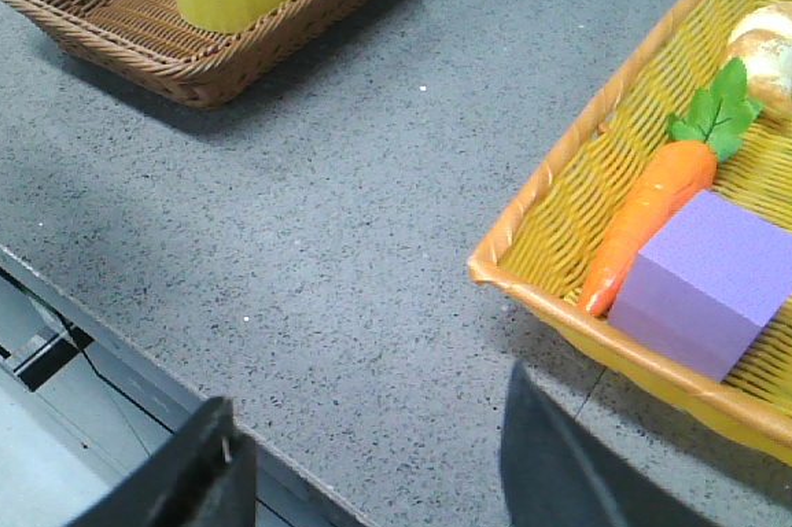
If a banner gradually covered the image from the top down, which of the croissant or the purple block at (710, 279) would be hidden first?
the croissant
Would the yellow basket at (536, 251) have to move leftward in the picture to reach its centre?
yes
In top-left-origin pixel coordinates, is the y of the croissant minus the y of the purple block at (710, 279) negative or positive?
negative
